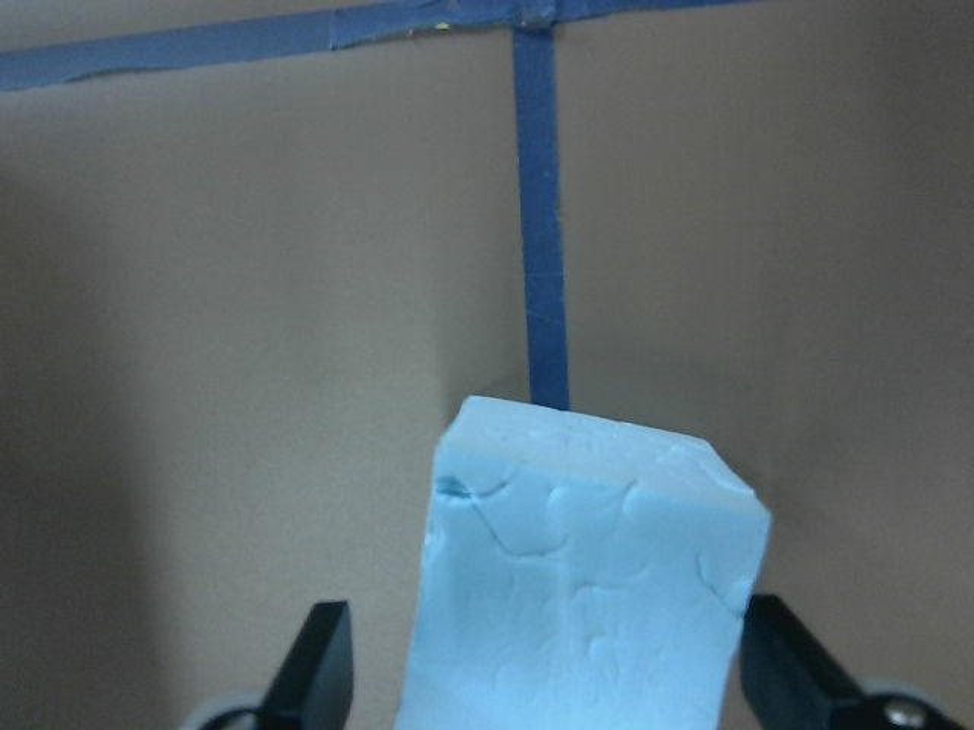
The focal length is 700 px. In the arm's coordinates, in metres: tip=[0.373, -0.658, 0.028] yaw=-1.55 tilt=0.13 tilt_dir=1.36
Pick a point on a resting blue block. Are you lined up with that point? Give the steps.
Resting blue block: pixel (594, 551)
Where the gripper would land: (543, 624)
Error right in the picture ~ 0.012 m
Error up in the picture ~ 0.030 m
Picture right, in the arm's axes = (cos(yaw), sin(yaw)) = (cos(-1.55), sin(-1.55)) = (0.021, -1.000)
Picture up, in the arm's axes = (-sin(yaw), cos(yaw)) = (1.000, 0.021)
Move = error right * picture right + error up * picture up = 0.012 * (0.021, -1.000) + 0.030 * (1.000, 0.021) = (0.030, -0.011) m
Target = tip + move = (0.373, -0.658) + (0.030, -0.011) = (0.403, -0.669) m
Length of the move = sqrt(0.030**2 + (-0.011)**2) = 0.032 m
Lined up (within 0.02 m)? 0.032 >= 0.02, so no
